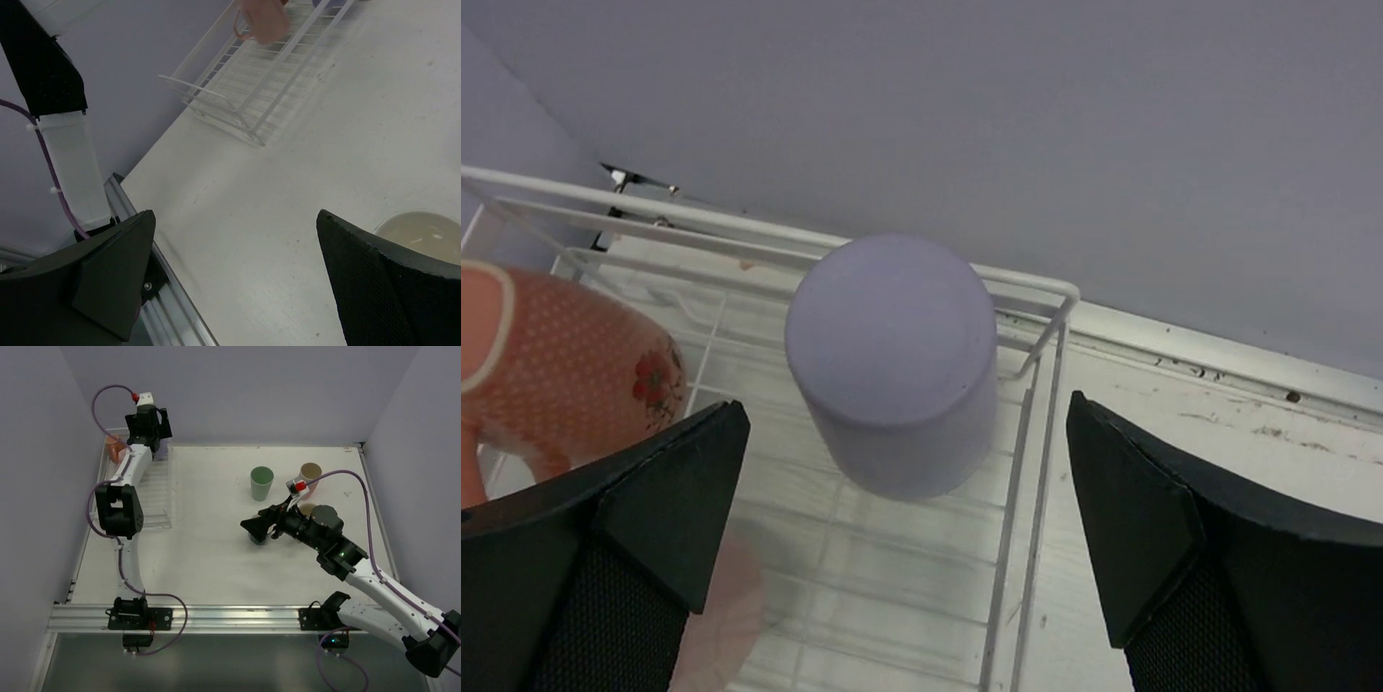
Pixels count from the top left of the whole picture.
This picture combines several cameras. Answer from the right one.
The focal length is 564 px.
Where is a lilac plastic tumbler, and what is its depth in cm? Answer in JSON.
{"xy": [895, 362], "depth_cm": 15.4}
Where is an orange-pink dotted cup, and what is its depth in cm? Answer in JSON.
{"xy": [570, 375], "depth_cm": 20.8}
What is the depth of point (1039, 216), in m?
0.28
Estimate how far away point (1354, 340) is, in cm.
30.9
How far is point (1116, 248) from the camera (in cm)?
28.7
